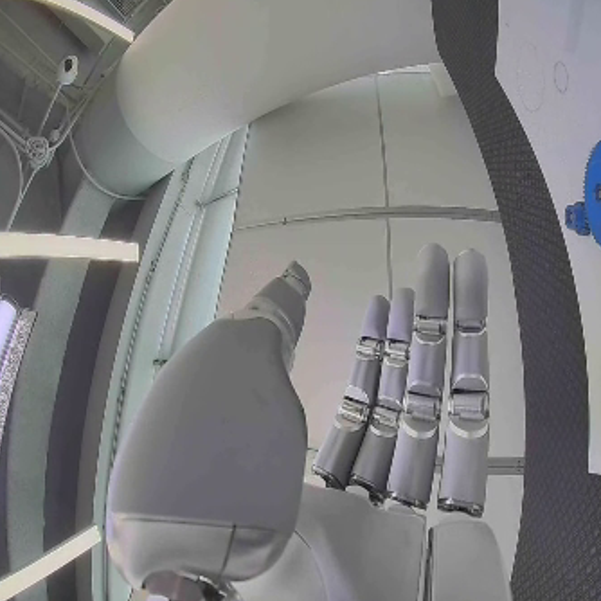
Input: depth from camera for the spot at pixel (x=242, y=292)
Measure in cm.
Output: Roughly 136.0 cm.
Input: Tell me the distance between the camera and the spot at pixel (x=447, y=200). Measure in cm.
Output: Roughly 100.1 cm.
Input: Give the depth of the spot at pixel (x=360, y=251) relative to the camera. Measure in cm.
Output: Roughly 111.7 cm.
Input: How far is the spot at pixel (x=216, y=107) from me, looking through this camera (cm)?
Output: Roughly 115.4 cm.
